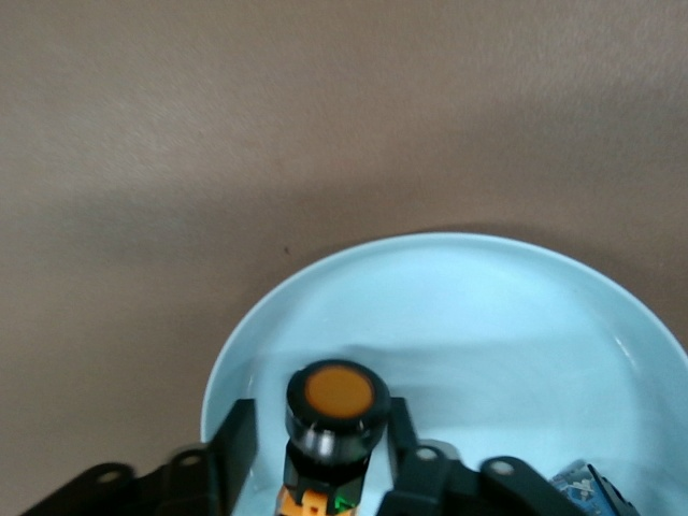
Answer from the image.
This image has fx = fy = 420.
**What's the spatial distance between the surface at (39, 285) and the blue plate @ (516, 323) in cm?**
18.6

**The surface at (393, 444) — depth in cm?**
12.7

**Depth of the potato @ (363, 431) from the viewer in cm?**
Not in view

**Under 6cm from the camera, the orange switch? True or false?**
False

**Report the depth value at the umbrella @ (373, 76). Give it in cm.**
Can't see any umbrella

